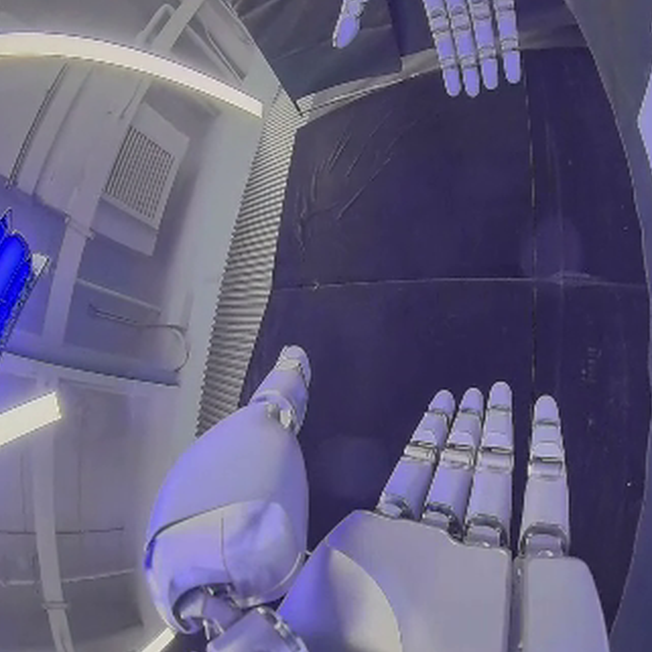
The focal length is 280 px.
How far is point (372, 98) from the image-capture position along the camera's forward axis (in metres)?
1.120

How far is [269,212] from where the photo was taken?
1373mm

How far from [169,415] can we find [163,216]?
3.710 feet

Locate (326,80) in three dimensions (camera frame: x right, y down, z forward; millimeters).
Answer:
(-30, -970, 1191)

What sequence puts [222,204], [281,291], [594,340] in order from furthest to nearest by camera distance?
[222,204]
[281,291]
[594,340]

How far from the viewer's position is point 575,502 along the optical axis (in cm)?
42.8

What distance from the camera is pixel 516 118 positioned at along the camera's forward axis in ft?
2.279

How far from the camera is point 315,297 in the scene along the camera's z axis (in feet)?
3.406

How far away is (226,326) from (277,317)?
14.80 inches

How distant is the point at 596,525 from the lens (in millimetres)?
382

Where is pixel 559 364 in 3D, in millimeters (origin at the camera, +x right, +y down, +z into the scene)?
(571, 66, 524)

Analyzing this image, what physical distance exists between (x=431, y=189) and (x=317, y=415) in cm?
71.4

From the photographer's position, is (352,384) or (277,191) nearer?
(352,384)

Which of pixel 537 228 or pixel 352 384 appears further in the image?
pixel 352 384

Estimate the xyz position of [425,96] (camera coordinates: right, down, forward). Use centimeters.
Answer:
(37.1, -75.2, 93.9)

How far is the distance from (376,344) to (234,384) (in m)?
0.719

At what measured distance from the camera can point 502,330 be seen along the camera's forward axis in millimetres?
631

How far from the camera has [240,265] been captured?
55.61 inches

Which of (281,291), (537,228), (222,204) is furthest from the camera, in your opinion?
(222,204)

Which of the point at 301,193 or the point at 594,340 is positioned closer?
the point at 594,340

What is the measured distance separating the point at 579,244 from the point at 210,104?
2650 millimetres

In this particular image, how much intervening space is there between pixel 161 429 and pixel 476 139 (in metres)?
1.938

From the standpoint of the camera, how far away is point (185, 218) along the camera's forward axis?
1.922m
